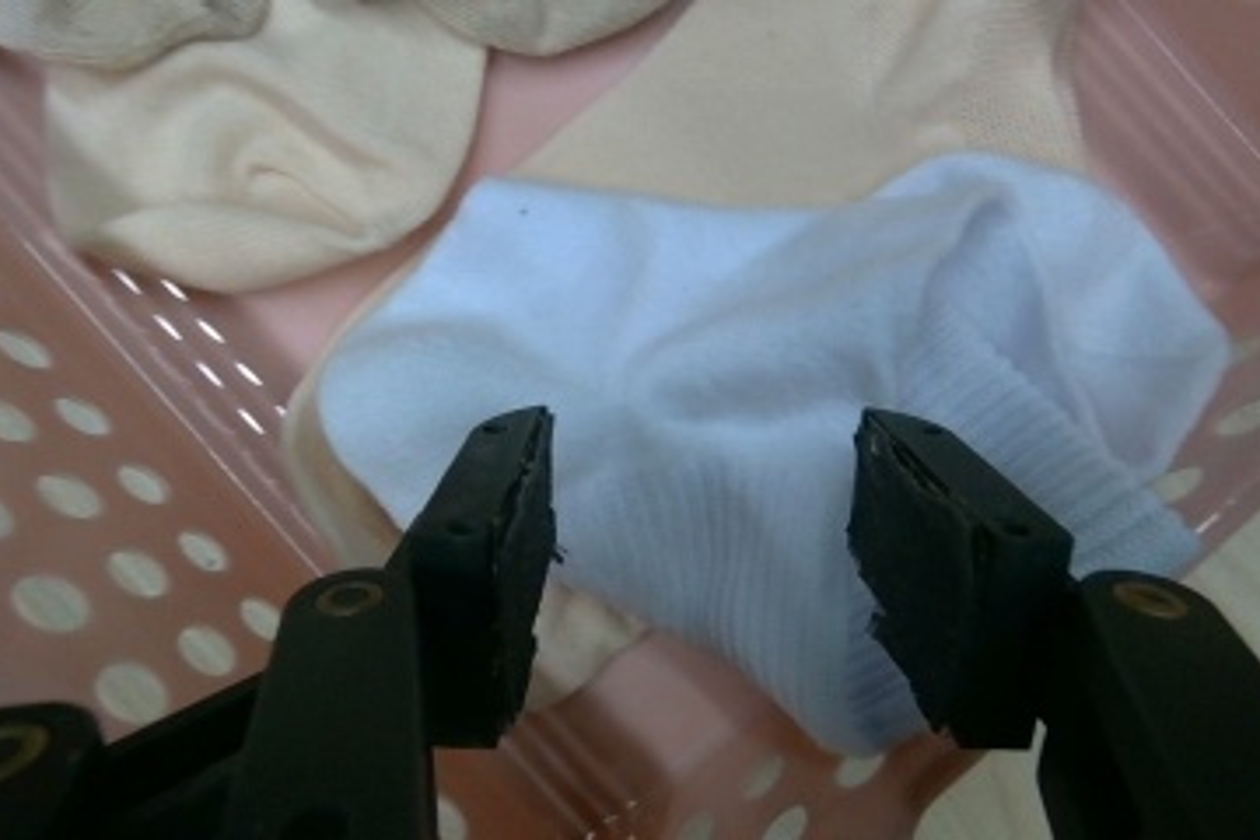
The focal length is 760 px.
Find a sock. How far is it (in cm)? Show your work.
Pixel: (250, 162)
Opposite edges: (53, 208), (479, 83)
Size in the image = sqrt((479 - 53)^2 + (208 - 83)^2) = 444 px
Real size ≈ 8.1 cm
Depth = focal length * real size / size in the image = 760 * 8.1 / 444 = 13.9 cm
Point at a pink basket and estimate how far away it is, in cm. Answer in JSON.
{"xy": [113, 551], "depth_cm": 10.9}
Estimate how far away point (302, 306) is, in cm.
14.4
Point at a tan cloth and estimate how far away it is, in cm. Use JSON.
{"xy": [792, 96], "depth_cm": 14.3}
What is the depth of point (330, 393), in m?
0.121
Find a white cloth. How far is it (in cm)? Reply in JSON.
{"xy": [971, 302], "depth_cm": 10.4}
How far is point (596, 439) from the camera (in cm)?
10.5
